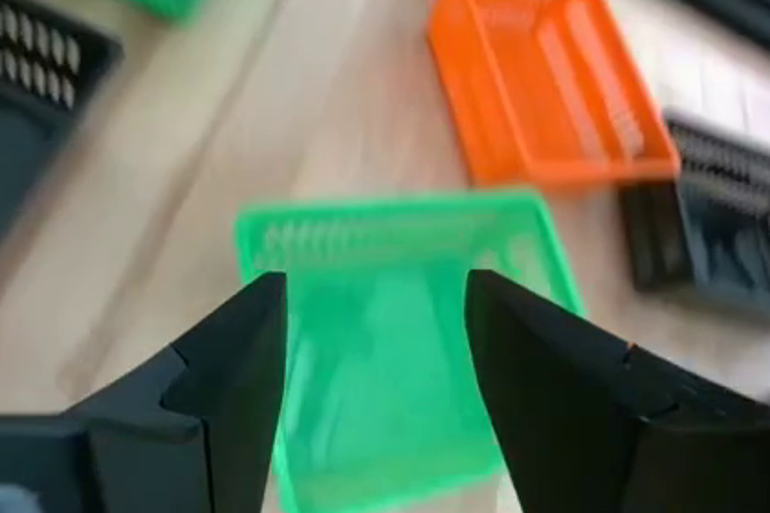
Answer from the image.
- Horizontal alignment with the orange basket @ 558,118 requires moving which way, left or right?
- Right
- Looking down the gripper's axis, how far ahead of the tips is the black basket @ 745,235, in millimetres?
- 279 millimetres
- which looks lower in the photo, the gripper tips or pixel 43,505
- Pixel 43,505
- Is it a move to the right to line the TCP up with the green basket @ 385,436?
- Yes
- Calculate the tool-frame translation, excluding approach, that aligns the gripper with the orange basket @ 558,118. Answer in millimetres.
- Right by 147 millimetres / down by 35 millimetres
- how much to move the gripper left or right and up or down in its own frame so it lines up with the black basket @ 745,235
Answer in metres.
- Right by 0.288 metres / down by 0.116 metres
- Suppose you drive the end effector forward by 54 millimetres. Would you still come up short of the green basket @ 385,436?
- Yes
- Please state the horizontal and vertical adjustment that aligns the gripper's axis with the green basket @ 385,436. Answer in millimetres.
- Right by 20 millimetres / down by 138 millimetres
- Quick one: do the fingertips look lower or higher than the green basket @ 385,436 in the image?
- Higher
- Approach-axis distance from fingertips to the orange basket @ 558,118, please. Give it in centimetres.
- 28.6 centimetres
